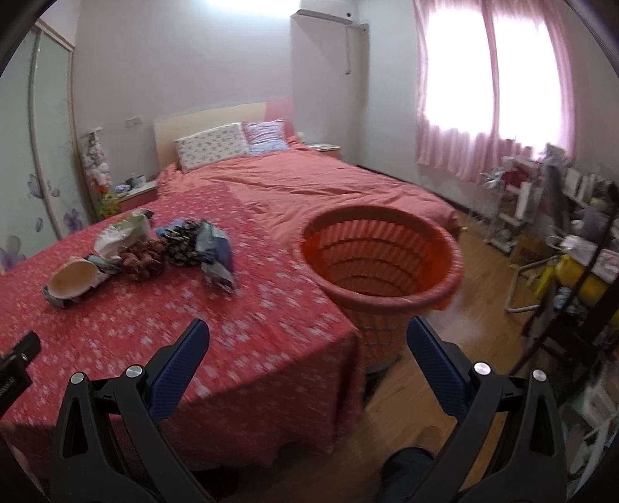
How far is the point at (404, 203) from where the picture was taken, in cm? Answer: 106.0 cm.
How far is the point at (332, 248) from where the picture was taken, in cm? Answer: 47.6 cm.
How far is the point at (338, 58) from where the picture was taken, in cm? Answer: 224.2 cm.
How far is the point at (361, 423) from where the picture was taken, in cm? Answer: 67.1 cm.
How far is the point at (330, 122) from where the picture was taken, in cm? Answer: 266.1 cm.
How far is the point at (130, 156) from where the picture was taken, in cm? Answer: 166.0 cm.
